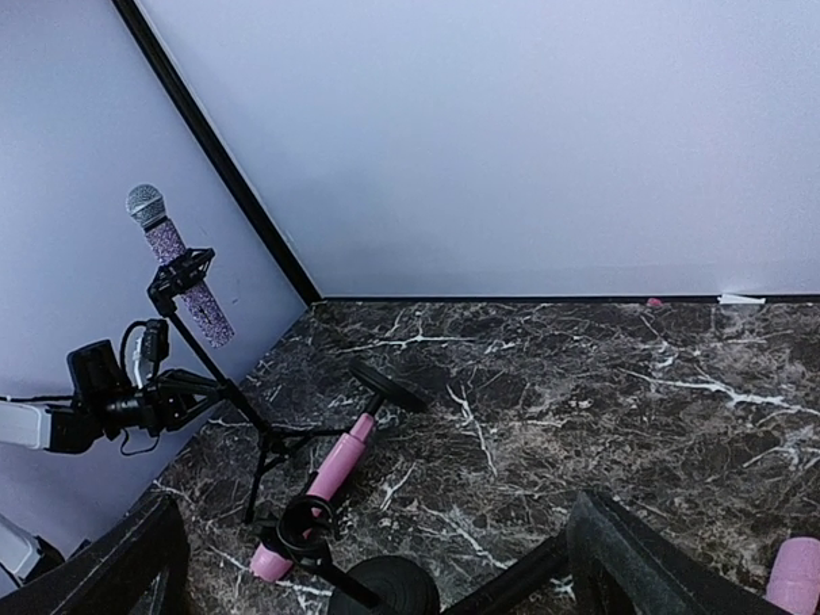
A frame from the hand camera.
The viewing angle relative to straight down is 60°.
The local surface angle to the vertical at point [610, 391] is 90°.
